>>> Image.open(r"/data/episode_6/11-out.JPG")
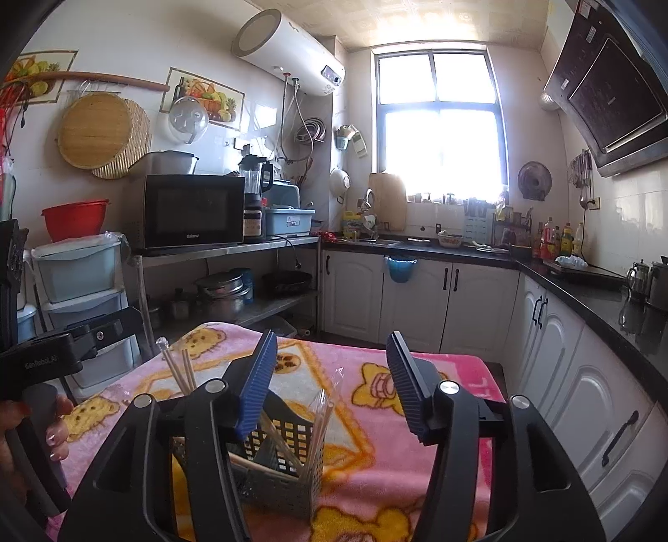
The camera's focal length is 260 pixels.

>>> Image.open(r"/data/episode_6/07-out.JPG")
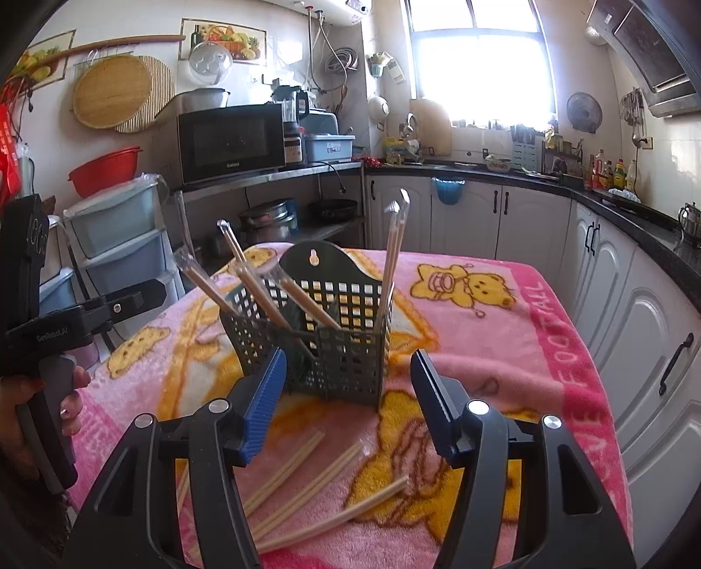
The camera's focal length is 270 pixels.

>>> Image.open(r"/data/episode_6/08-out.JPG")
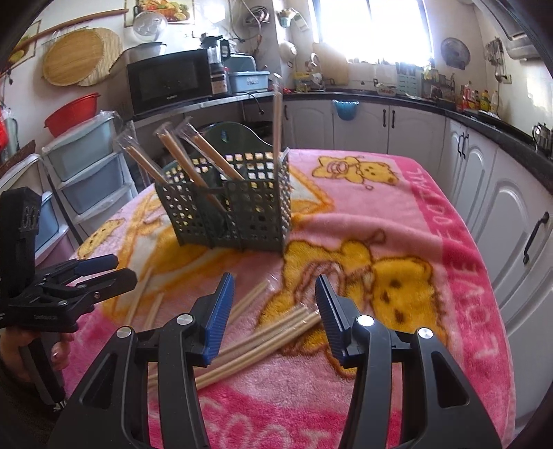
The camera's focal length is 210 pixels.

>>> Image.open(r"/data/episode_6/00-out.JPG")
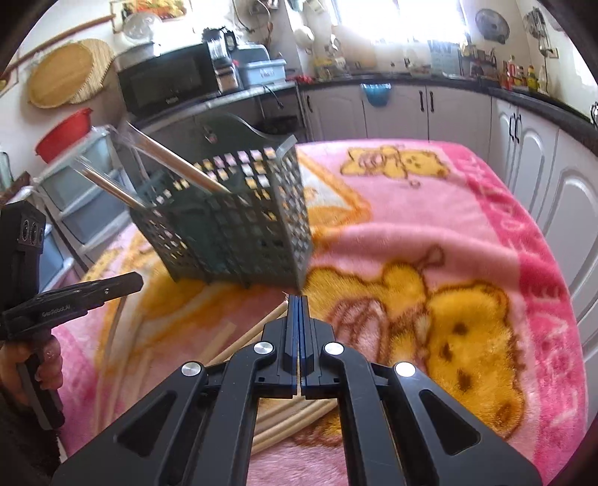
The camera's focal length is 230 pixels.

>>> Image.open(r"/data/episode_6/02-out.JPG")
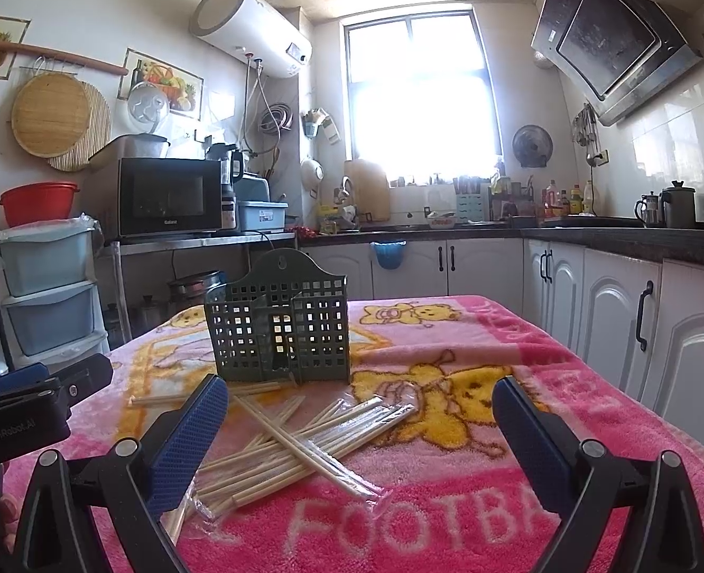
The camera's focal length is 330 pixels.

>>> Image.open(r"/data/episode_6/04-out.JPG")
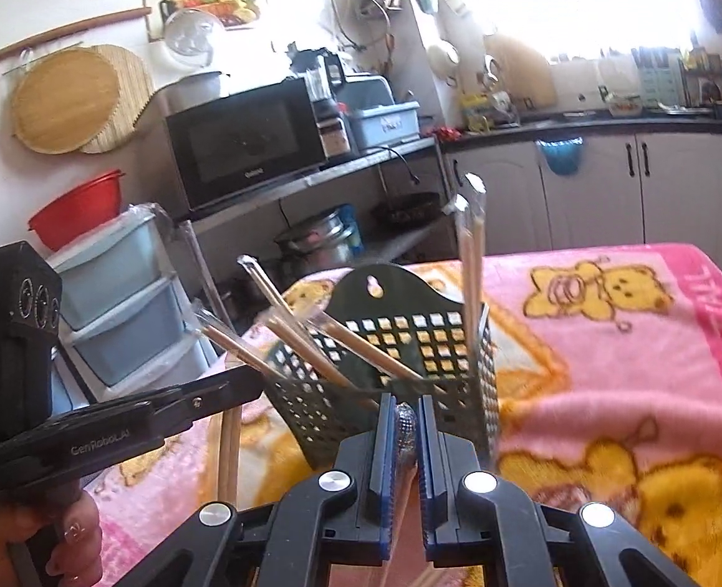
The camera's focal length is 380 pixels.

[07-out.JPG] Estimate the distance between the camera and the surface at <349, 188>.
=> 66.1in
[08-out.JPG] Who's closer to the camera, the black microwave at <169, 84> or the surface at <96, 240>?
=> The surface at <96, 240>
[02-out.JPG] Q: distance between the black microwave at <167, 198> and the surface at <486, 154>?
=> 80.4in
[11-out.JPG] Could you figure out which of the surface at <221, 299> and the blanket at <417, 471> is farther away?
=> The surface at <221, 299>
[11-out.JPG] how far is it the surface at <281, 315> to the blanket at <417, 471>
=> 56.3in
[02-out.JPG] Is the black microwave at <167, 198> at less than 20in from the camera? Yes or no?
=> No
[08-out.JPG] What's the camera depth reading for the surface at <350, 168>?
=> 19.5in
